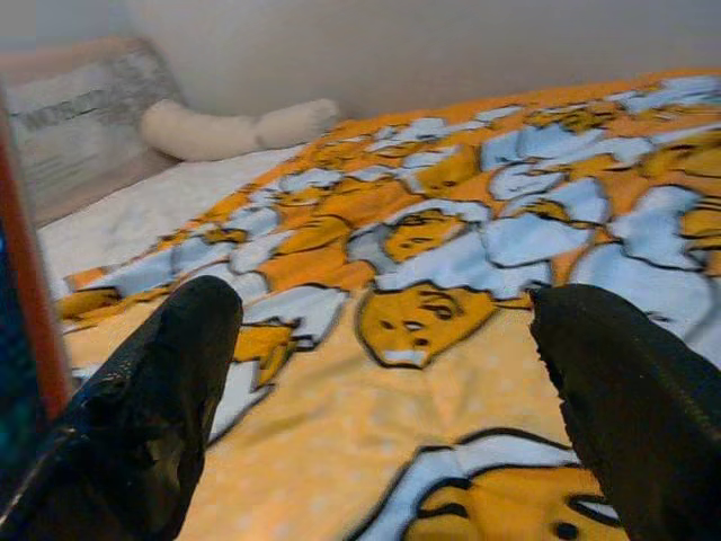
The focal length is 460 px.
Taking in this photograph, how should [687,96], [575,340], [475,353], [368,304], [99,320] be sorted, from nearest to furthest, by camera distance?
[575,340] < [475,353] < [368,304] < [99,320] < [687,96]

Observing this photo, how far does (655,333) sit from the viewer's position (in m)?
0.073

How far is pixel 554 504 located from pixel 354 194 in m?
0.596

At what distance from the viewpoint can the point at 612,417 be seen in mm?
76

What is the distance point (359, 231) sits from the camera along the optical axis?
2.085 ft

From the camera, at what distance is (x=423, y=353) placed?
37.5cm

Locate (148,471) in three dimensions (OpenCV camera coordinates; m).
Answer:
(-0.028, 0.027, 0.061)

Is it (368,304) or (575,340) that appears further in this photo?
(368,304)

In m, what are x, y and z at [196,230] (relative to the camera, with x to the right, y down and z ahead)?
(-0.292, -0.066, 0.823)

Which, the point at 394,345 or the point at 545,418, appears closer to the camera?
the point at 545,418

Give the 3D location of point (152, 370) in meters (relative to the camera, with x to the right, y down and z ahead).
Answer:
(-0.030, 0.015, 0.067)

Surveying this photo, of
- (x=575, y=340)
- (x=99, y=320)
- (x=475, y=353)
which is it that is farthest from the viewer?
(x=99, y=320)

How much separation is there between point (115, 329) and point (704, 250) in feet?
2.094

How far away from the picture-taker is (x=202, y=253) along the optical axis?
2.373ft

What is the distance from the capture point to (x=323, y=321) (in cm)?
44.8

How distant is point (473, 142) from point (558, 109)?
0.189 metres

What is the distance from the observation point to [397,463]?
0.934 feet

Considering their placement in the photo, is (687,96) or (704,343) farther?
(687,96)

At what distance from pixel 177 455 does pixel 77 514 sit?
0.016m

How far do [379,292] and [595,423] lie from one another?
1.263ft

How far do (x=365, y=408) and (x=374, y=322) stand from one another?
104 millimetres

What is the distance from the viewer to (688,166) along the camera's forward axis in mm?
540

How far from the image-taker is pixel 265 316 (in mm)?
492
